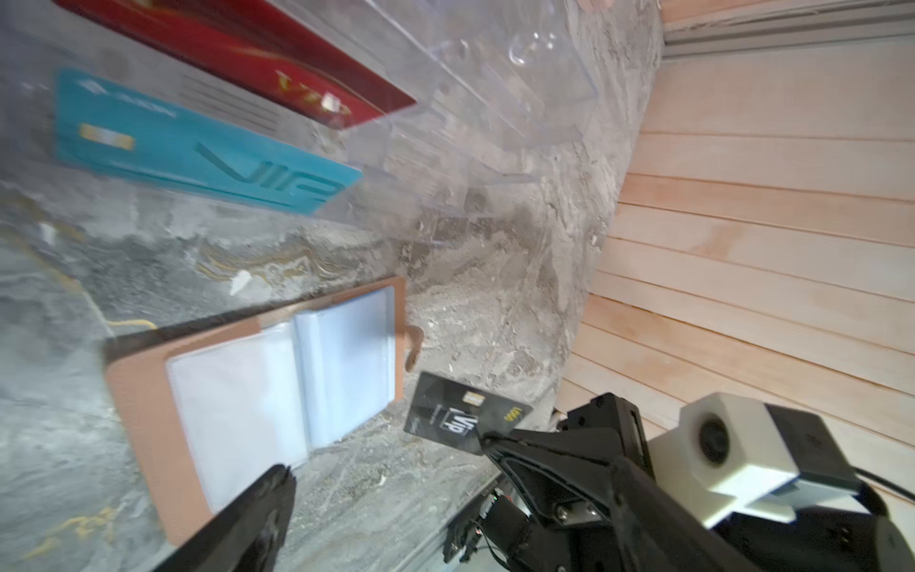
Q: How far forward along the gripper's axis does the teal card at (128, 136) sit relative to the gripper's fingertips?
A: approximately 43 millimeters
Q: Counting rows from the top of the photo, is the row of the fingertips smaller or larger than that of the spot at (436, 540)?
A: smaller
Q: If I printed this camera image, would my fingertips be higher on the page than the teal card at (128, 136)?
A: no
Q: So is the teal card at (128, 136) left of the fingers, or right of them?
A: left
